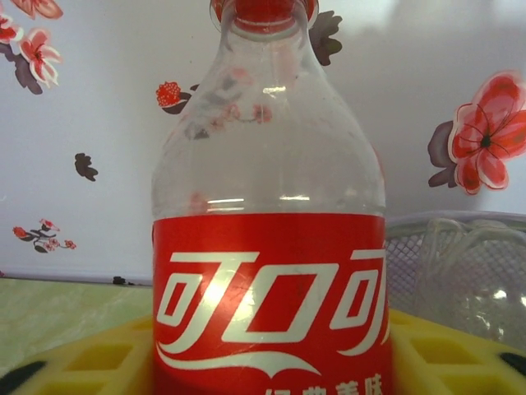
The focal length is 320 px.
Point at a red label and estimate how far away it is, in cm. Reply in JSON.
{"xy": [271, 300], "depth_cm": 6.1}
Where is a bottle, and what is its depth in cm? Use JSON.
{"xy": [269, 195], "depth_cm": 6.7}
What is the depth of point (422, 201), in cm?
34.6
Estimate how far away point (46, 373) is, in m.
0.06
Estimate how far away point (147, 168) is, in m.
0.40
